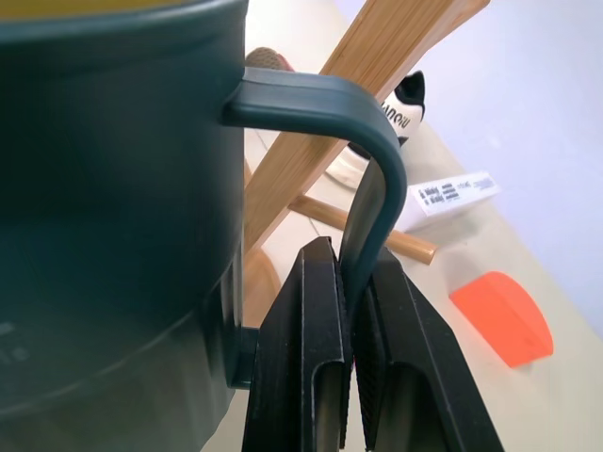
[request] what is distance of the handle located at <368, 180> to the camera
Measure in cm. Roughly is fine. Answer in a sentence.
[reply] Relative to the camera, the handle located at <368, 180> sits at a depth of 7 cm.
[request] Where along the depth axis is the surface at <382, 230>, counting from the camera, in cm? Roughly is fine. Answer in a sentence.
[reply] From the lens, the surface at <382, 230> is about 7 cm away.
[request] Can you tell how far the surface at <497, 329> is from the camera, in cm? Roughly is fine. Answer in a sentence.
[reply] The camera sees the surface at <497, 329> at a depth of 38 cm.
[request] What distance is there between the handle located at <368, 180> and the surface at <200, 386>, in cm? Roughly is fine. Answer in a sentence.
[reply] The surface at <200, 386> lies at a distance from the handle located at <368, 180> of about 6 cm.
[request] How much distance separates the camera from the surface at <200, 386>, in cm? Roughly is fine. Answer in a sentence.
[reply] The photo places the surface at <200, 386> at a depth of 9 cm.
